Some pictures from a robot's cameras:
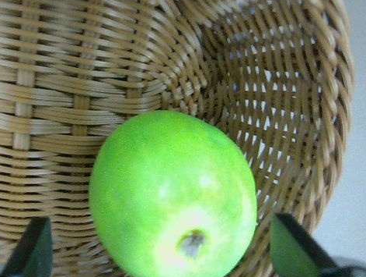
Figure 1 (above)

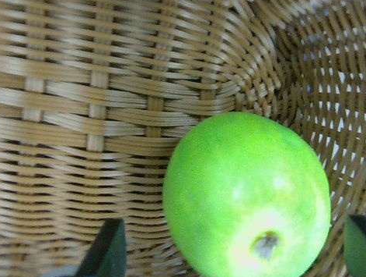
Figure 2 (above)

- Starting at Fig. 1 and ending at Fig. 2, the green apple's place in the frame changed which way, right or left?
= right
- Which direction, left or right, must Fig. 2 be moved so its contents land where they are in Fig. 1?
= left
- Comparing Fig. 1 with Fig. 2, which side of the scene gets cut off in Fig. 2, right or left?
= right
